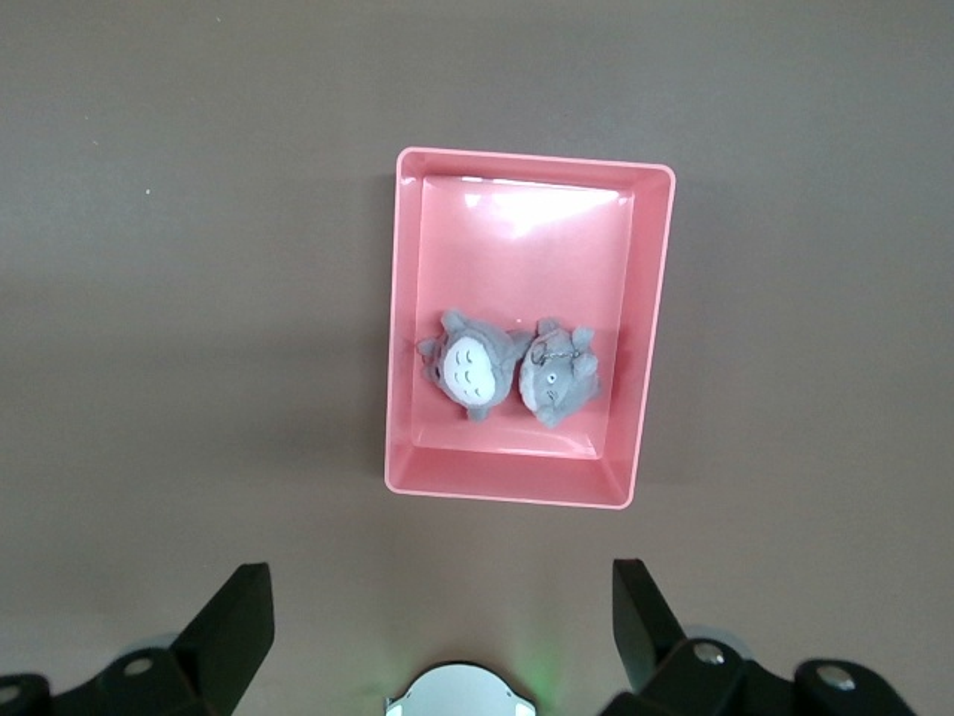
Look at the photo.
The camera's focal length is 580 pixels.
What's the distance from the claw tips to the small grey plush toy at (471, 361)? approximately 40.4 centimetres
